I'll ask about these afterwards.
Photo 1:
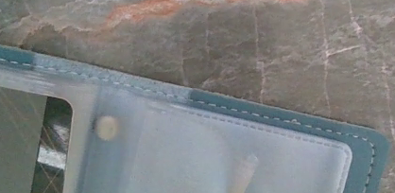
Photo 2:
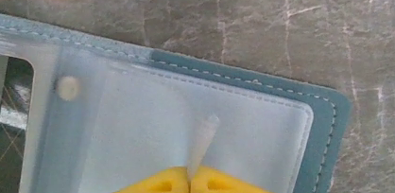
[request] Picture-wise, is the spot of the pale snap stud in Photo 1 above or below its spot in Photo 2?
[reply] Below.
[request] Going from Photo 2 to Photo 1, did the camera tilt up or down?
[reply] Up.
